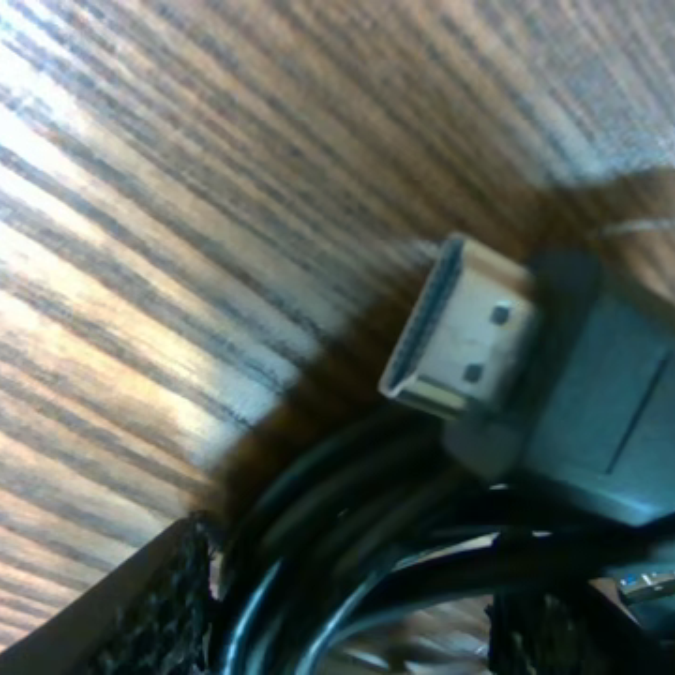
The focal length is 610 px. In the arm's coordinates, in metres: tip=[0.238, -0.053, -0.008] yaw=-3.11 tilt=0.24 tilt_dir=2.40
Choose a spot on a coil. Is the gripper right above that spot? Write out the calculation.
Coil: pixel (546, 544)
Spot straight below the gripper: (353, 554)
Offset right in the image ≈ 0.022 m
Offset up in the image ≈ 0.019 m
Image right, in the arm's axes = (cos(yaw), sin(yaw)) = (cos(-3.11), sin(-3.11)) = (-1.000, -0.032)
Image up, in the arm's axes = (-sin(yaw), cos(yaw)) = (0.032, -1.000)
Move = offset right * image right + offset up * image up = 0.022 * (-1.000, -0.032) + 0.019 * (0.032, -1.000) = (-0.021, -0.020) m
Goal = tip + move = (0.238, -0.053) + (-0.021, -0.020) = (0.217, -0.073) m
Length of the move = sqrt((-0.021)^2 + (-0.020)^2) = 0.029 m
Lined up (within 0.02 m)? 0.029 >= 0.02, so no
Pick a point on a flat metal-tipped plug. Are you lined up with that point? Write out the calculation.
Flat metal-tipped plug: pixel (509, 357)
Spot straight below the gripper: (353, 554)
Offset right in the image ≈ 0.012 m
Offset up in the image ≈ 0.047 m
Image right, in the arm's axes = (cos(yaw), sin(yaw)) = (cos(-3.11), sin(-3.11)) = (-1.000, -0.032)
Image up, in the arm's axes = (-sin(yaw), cos(yaw)) = (0.032, -1.000)
Move = offset right * image right + offset up * image up = 0.012 * (-1.000, -0.032) + 0.047 * (0.032, -1.000) = (-0.010, -0.047) m
Goal = tip + move = (0.238, -0.053) + (-0.010, -0.047) = (0.228, -0.100) m
Length of the move = sqrt((-0.010)^2 + (-0.047)^2) = 0.048 m
Lined up (within 0.02 m)? 0.048 >= 0.02, so no
